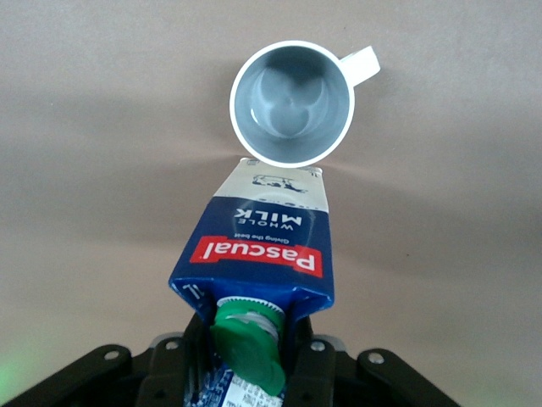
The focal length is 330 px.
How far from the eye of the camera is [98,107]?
0.315 metres

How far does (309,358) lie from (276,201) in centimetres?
9.7

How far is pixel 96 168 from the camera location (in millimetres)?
338

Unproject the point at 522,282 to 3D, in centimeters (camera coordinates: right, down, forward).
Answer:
(27.4, 8.3, 35.8)

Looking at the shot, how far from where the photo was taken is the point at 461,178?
0.321 meters

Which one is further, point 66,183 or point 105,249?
point 105,249

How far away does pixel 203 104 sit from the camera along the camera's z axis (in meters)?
0.309

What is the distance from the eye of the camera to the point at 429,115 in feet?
0.991

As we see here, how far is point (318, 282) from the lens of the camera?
128 mm

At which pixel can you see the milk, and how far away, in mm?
(259, 245), 145 mm

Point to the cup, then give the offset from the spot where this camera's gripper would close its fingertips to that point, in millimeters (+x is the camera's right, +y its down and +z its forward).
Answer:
(293, 103), offset (28, -158, 137)

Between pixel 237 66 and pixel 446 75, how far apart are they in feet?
0.613

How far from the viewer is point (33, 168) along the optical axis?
0.342 meters

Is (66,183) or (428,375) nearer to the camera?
(66,183)

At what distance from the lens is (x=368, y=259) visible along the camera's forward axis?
1.172 feet

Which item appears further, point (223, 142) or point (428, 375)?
point (428, 375)

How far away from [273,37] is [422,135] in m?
0.163

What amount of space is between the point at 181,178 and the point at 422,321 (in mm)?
319

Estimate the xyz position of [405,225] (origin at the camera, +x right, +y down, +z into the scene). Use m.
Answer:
(0.137, 0.019, 0.341)
